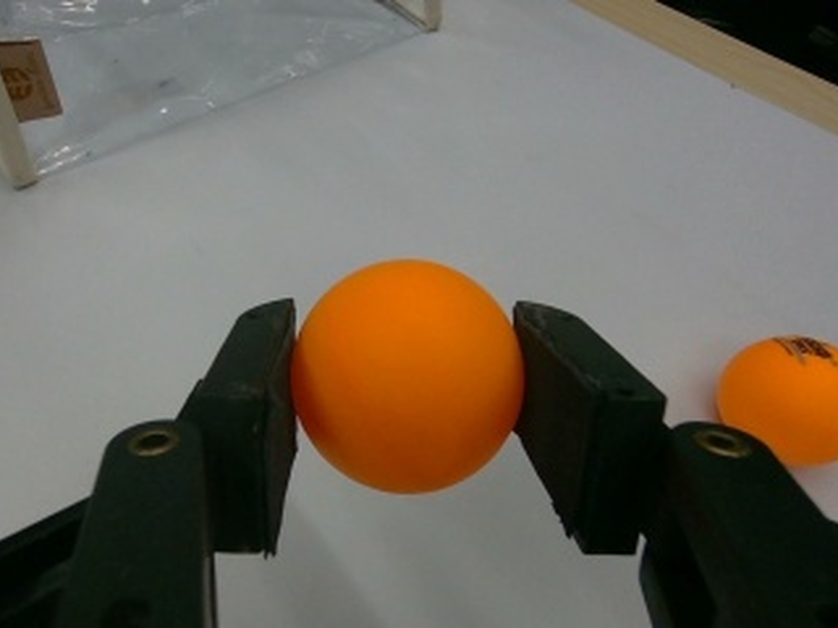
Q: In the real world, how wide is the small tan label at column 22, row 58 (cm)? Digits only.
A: 1.7
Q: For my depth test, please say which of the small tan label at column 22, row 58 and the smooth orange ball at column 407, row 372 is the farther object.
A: small tan label
